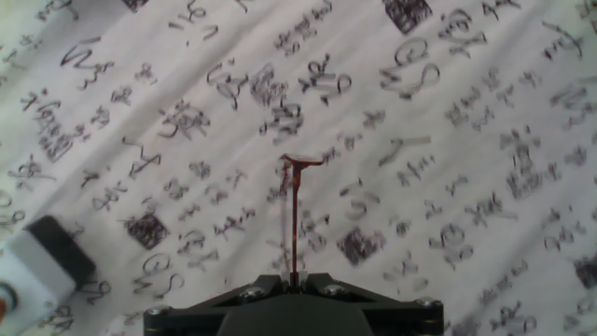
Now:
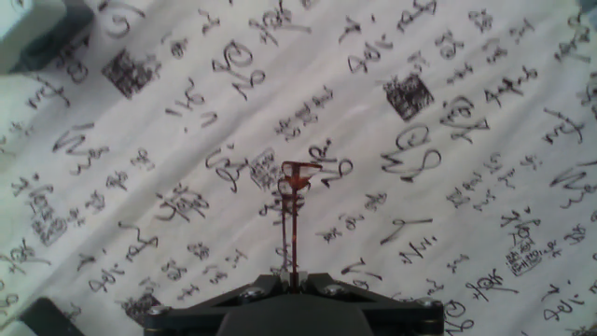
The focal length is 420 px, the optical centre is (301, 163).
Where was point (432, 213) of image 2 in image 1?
[430, 131]
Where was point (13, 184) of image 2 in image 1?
[22, 99]
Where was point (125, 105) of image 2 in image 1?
[130, 19]
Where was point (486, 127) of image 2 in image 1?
[484, 41]
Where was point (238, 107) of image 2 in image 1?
[238, 20]
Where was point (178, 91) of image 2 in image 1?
[181, 4]
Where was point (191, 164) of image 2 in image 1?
[193, 79]
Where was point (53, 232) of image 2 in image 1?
[59, 148]
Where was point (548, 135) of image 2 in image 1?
[546, 50]
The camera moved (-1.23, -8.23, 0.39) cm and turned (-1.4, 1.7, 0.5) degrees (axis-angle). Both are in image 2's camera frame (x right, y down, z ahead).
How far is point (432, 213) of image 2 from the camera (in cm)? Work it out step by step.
Match in image 1: (430, 131)
Lens distortion: small
Corrected for the turn = (430, 131) rotated by (1.4, -1.7, -0.5) degrees = (416, 120)
Disparity in y = 120 − 213 = -93 px
Pixels from centre = 120 − 163 = -43 px
Depth = (focal length × move down − pixels from centre × move ahead) / disparity = (420 × (-8.23) − (-43) × 0.39) / (-93) = (-3456.6 − (-16.77)) / (-93) = -3439.83 / (-93) = 37.0 cm
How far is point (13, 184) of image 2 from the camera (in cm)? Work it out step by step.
Match in image 1: (22, 99)
Lens distortion: small
Corrected for the turn = (22, 99) rotated by (1.4, -1.7, -0.5) degrees = (2, 90)
Disparity in y = 90 − 184 = -94 px
Pixels from centre = 90 − 163 = -73 px
Depth = (focal length × move down − pixels from centre × move ahead) / disparity = (420 × (-8.23) − (-73) × 0.39) / (-94) = (-3456.6 − (-28.47)) / (-94) = -3428.13 / (-94) = 36.5 cm
